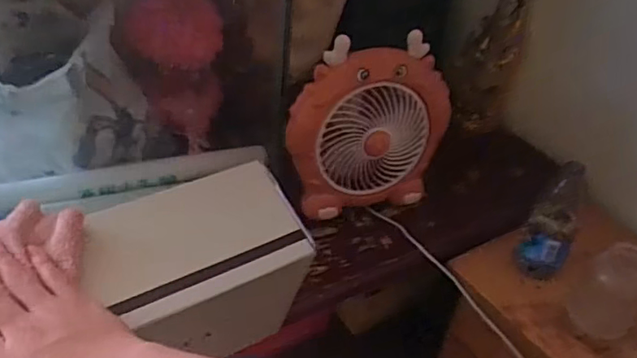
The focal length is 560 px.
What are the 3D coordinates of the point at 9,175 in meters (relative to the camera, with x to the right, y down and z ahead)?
(-0.446, -0.005, 0.807)

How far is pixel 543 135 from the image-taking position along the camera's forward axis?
3.945ft

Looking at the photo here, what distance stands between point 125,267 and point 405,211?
53.3 cm

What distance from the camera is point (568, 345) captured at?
732mm

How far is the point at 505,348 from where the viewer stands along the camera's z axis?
0.810 metres

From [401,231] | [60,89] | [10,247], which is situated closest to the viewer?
[10,247]

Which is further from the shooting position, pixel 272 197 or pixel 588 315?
pixel 588 315

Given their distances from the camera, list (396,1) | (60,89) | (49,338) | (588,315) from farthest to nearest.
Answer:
(396,1) > (588,315) > (60,89) > (49,338)

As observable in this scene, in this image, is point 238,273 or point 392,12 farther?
point 392,12

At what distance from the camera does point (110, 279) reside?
1.575 feet

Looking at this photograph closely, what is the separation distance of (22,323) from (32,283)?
0.037 m

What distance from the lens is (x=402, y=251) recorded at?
2.801 feet

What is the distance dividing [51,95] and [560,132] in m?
0.949

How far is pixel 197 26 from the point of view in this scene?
34.77 inches

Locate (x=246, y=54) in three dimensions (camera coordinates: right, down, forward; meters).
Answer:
(-0.121, -0.211, 0.944)

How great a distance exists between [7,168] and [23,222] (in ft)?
1.248

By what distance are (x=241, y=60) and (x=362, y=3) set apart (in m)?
0.318

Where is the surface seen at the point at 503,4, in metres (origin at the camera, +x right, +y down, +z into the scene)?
(0.320, -0.302, 0.970)

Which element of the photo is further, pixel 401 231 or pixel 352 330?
pixel 352 330

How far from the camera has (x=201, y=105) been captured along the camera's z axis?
914 mm

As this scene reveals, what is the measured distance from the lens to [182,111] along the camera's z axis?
914mm

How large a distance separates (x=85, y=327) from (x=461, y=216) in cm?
67.4

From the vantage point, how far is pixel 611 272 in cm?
72.7
